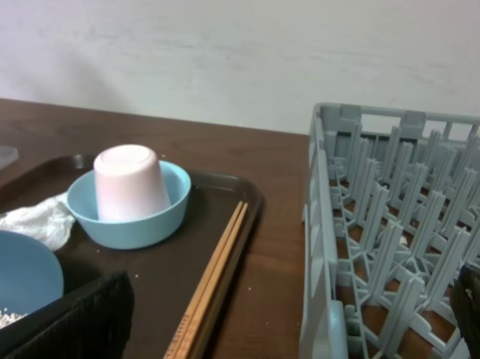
The sideways correction needed to align the end effector with the small light blue bowl near 128,235 is fifteen centimetres left.
The distance from the fingertips to the white napkin near 43,222 is thirty-three centimetres.
The gripper's remaining advance to be level with the small light blue bowl near 128,235 is eighteen centimetres.
